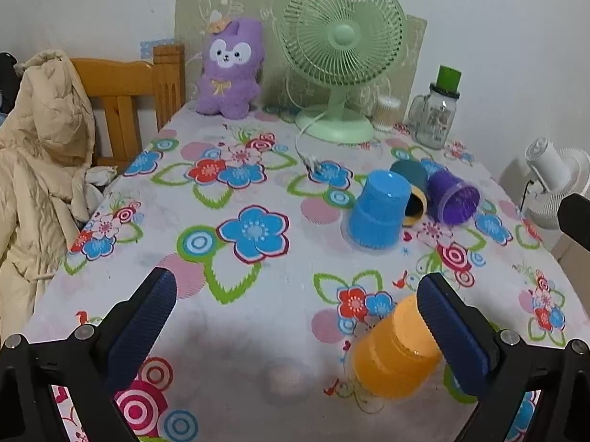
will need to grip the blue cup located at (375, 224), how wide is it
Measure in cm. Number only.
5.9
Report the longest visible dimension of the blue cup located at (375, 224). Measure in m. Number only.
0.091
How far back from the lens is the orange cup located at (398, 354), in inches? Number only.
6.4
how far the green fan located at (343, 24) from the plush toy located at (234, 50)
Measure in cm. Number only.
25.6
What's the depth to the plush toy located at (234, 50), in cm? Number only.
56.4
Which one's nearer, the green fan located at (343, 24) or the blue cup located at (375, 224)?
blue cup
